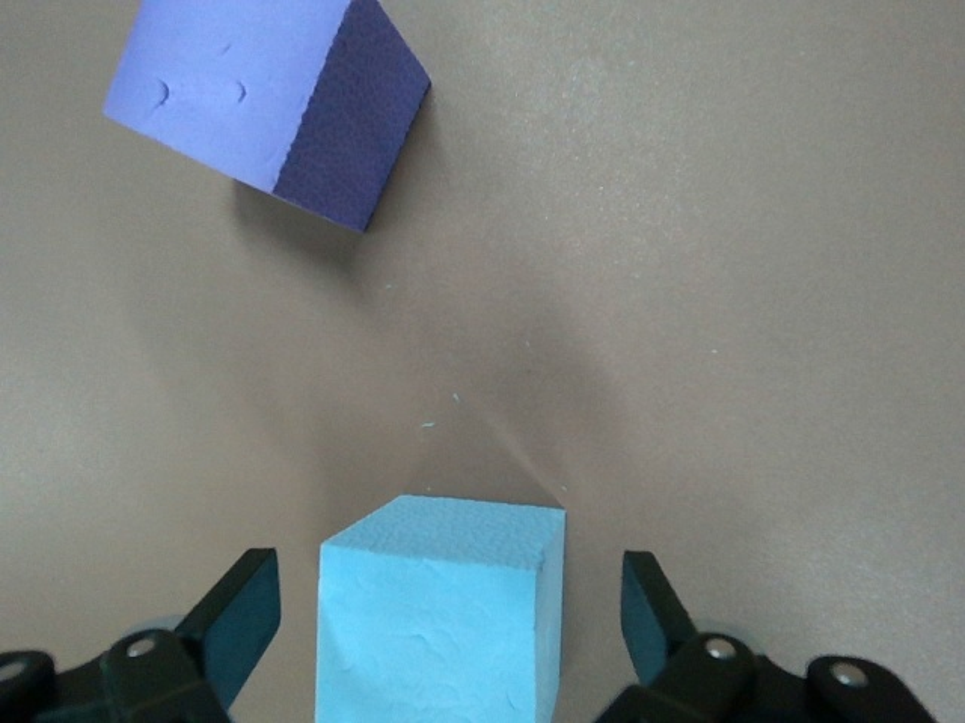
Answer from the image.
**Is the blue block at [293, 97] less than 90mm from the gripper's fingertips? True or false?**
False

